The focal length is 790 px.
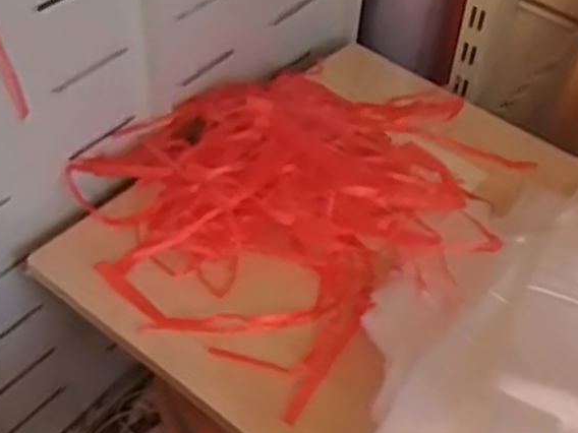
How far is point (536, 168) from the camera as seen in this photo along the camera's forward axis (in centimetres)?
89.0

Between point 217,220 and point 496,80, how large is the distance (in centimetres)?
50.8

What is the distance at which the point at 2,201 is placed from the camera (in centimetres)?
72.9

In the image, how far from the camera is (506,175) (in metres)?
0.877

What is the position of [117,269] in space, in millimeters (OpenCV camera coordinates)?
(-154, 50, 722)

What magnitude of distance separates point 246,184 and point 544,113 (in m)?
0.429

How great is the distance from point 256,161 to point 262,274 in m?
0.107

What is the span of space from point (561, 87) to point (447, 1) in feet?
0.587

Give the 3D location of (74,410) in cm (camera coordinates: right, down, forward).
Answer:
(-26.8, 24.5, 99.2)

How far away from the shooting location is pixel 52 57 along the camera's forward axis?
688 millimetres

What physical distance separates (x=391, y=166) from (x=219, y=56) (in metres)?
0.230

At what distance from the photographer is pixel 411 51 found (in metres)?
1.110

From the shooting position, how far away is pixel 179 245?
2.384 ft

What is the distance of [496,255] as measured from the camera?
2.245ft

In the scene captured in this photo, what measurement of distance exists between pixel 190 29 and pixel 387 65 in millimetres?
377

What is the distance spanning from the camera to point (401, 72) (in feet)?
3.710

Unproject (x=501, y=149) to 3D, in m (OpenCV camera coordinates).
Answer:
(0.244, -0.075, 0.903)

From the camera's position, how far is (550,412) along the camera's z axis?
519 millimetres
